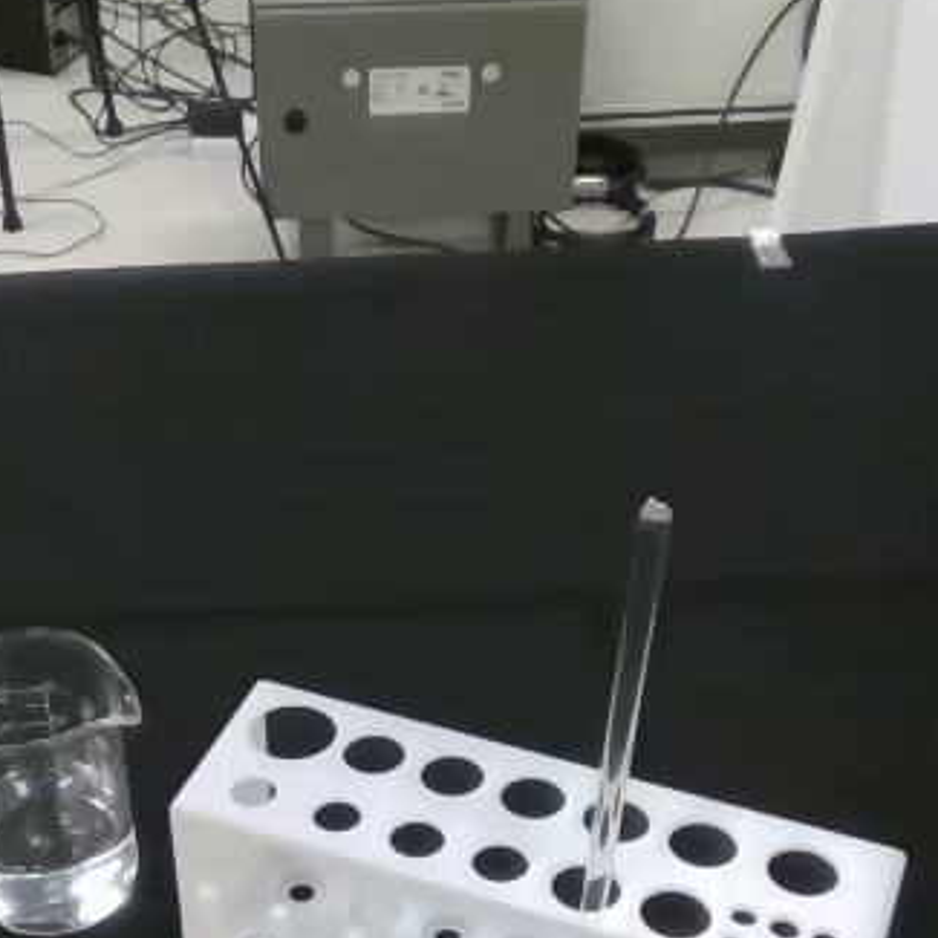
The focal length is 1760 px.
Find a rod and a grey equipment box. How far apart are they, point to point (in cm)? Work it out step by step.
Rod: at (653, 520), depth: about 43.0 cm
Grey equipment box: at (414, 96), depth: about 244.8 cm
Gap across the image: about 76.6 cm
Depth gap = 244.8 - 43.0 = 201.8 cm
Straight-line distance = sqrt(gap across the image^2 + depth gap^2) = sqrt(76.6^2 + 201.8^2) = 215.8 cm
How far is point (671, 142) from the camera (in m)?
2.796
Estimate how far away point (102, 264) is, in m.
2.693
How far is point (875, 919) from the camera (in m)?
0.539
